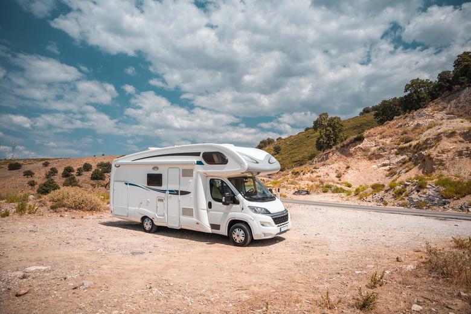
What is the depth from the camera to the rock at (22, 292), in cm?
478.7
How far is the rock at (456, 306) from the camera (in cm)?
446.1
